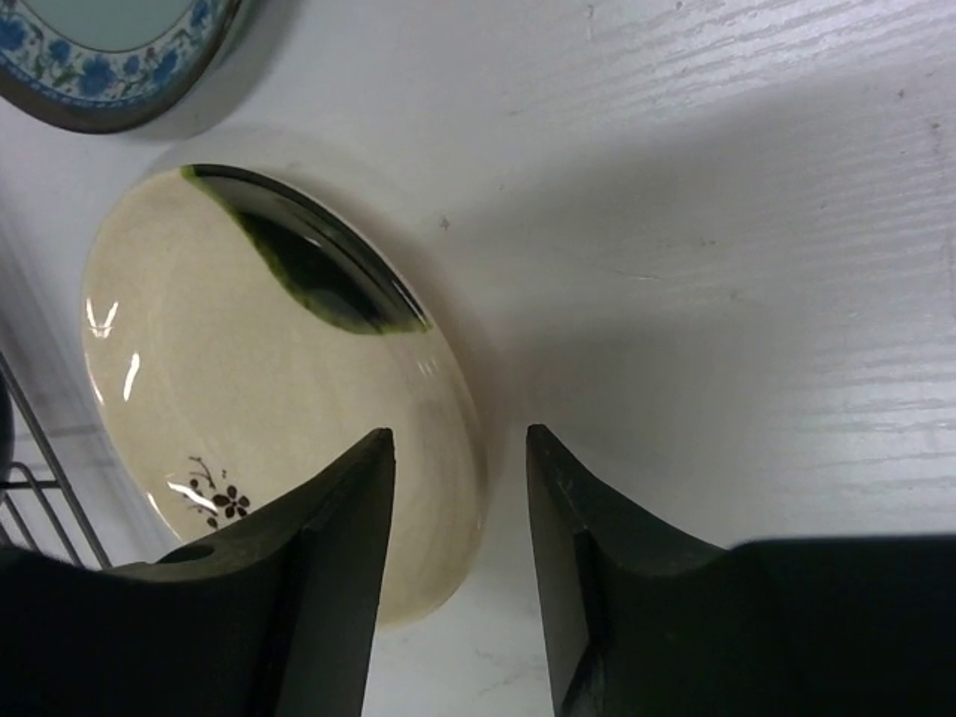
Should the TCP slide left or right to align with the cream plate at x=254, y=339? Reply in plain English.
Left, no doubt.
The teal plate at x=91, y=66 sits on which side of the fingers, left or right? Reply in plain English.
Confirmed: left.
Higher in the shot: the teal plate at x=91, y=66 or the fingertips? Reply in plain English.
In the shot, the teal plate at x=91, y=66 appears higher than the fingertips.
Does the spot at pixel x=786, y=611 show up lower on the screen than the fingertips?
Yes.
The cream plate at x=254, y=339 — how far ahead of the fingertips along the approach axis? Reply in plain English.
The cream plate at x=254, y=339 is 4.5 centimeters ahead.
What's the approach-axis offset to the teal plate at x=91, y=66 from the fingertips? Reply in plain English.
9.2 centimeters or so.
